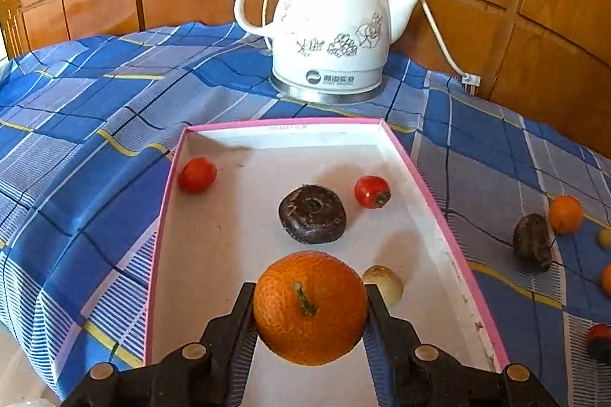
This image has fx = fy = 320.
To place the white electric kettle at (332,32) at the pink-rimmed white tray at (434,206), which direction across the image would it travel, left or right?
right
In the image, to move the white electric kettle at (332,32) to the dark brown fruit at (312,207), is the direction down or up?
down
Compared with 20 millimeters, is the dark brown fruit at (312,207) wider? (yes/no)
yes
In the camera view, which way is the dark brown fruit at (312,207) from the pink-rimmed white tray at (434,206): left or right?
left
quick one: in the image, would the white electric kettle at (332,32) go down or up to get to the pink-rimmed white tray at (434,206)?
down
